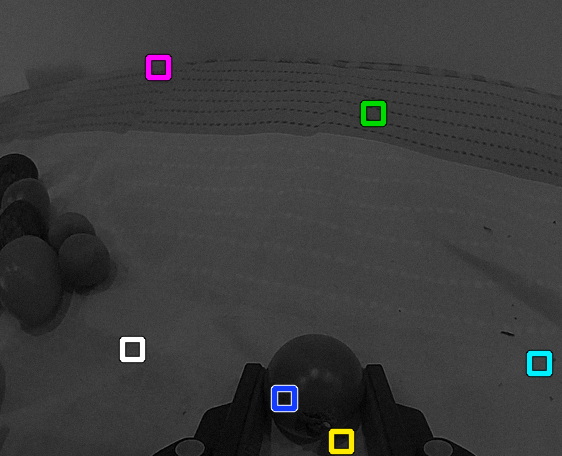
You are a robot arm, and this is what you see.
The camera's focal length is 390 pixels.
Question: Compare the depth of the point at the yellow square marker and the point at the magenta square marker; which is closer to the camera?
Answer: point at the yellow square marker

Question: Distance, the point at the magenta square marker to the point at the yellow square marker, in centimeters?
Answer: 39.4

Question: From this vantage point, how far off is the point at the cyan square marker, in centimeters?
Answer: 11.7

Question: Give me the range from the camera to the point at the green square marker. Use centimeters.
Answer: 26.1

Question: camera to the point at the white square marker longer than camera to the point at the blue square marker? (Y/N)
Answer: Y

